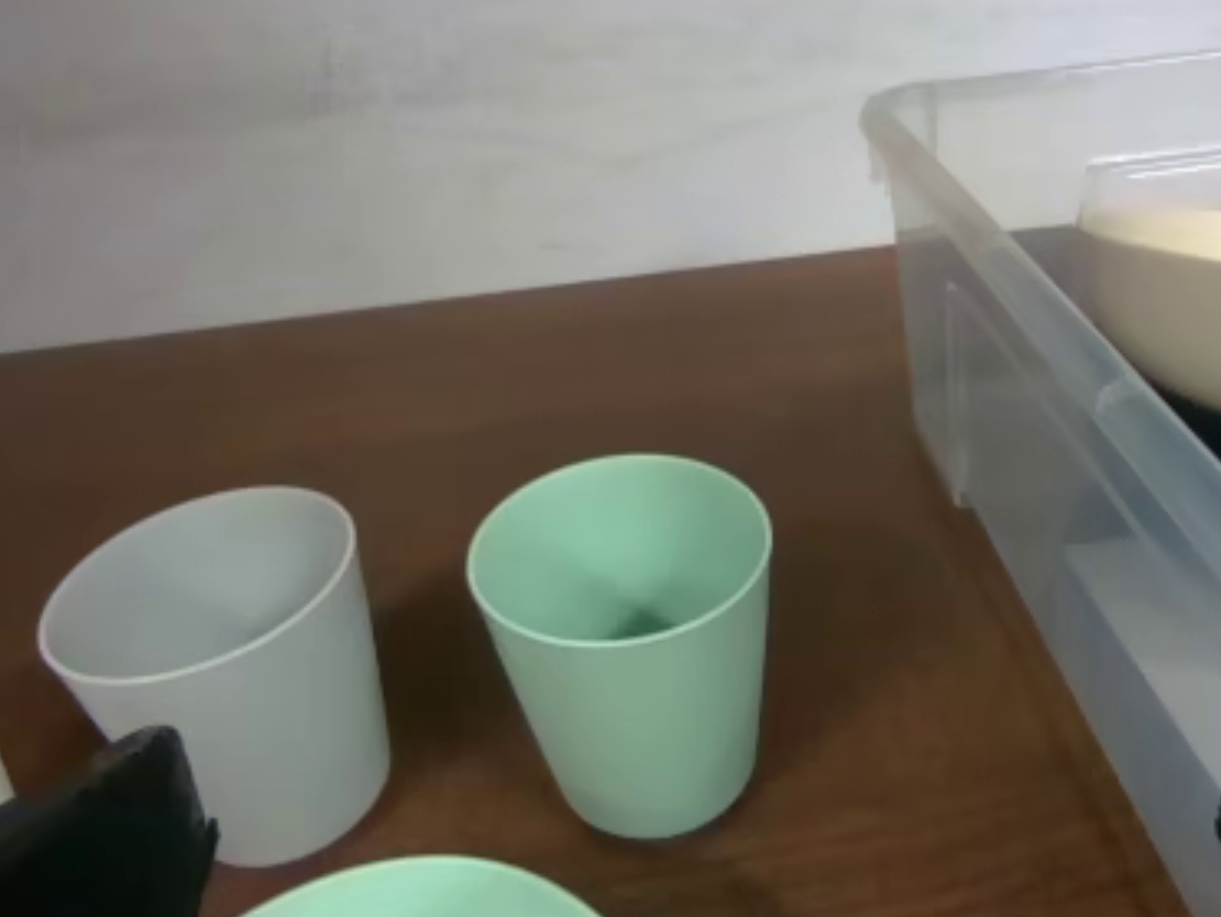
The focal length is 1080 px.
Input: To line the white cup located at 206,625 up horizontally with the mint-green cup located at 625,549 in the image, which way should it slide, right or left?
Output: right
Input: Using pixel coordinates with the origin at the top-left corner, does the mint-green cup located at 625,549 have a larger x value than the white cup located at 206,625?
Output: yes
